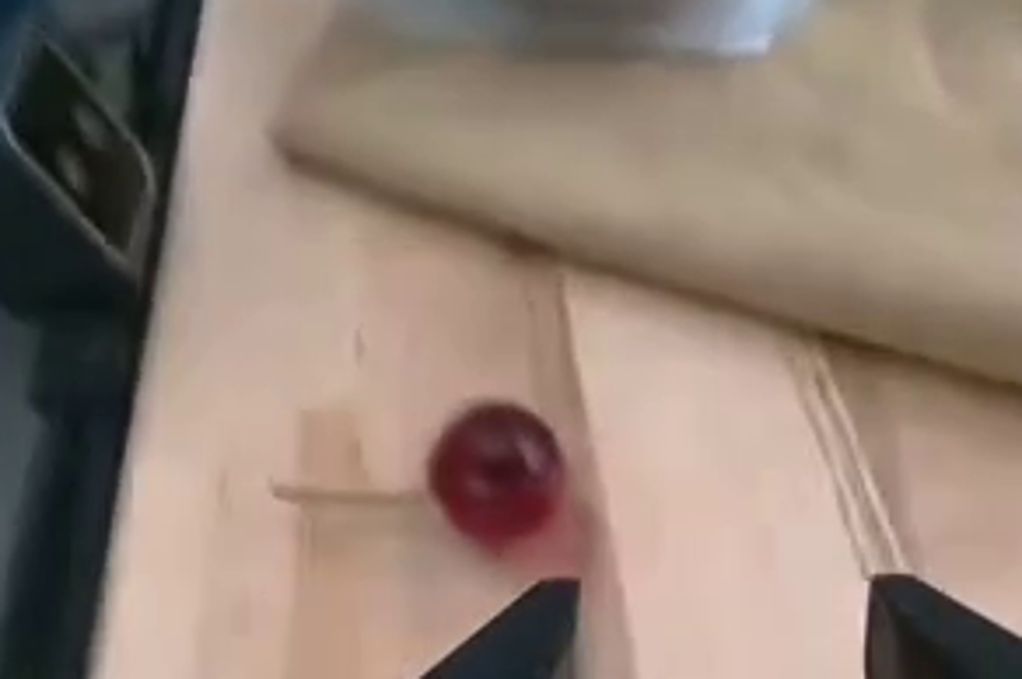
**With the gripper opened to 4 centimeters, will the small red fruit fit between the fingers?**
yes

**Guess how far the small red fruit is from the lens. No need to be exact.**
about 18 centimeters

